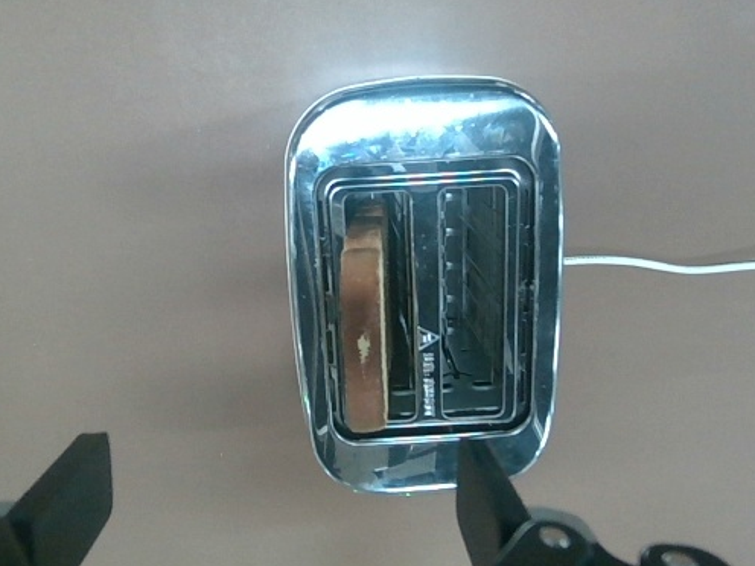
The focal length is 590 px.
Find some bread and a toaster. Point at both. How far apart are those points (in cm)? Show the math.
Bread: pixel (367, 327), depth ≈ 28.9 cm
Toaster: pixel (425, 143), depth ≈ 31.3 cm
Difference across the image ≈ 9.9 cm
Depth difference = 31.3 - 28.9 = 2.4 cm
Total distance = √(difference across the image² + depth difference²) = √(9.9² + 2.4²) = 10.2 cm
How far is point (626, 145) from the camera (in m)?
0.493
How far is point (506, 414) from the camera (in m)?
0.356
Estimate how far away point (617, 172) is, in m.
0.499
